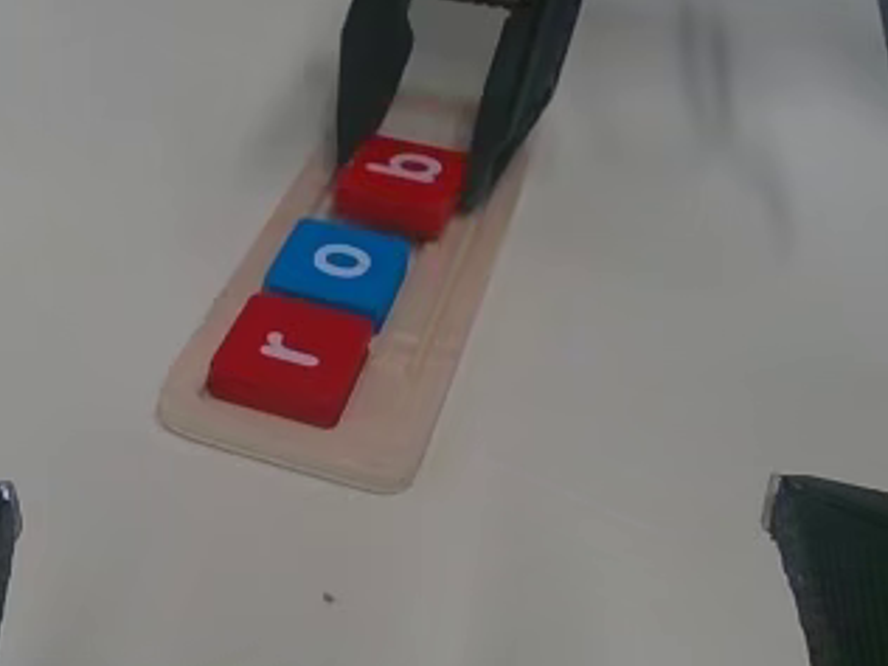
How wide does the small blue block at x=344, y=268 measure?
3cm
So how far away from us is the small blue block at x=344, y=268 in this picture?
28cm
